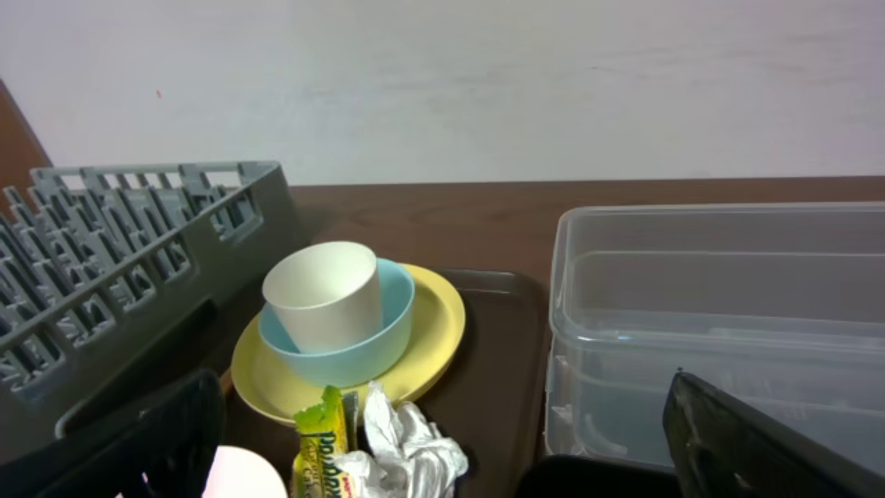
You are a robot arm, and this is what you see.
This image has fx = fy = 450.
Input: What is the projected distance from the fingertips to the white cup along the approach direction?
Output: It's 207 mm.
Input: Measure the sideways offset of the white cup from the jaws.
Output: It comes to 85 mm left.
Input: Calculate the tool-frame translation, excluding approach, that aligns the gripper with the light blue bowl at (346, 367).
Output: It's 64 mm left and 129 mm down.
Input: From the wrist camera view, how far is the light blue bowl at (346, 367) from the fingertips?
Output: I'd put it at 223 mm.
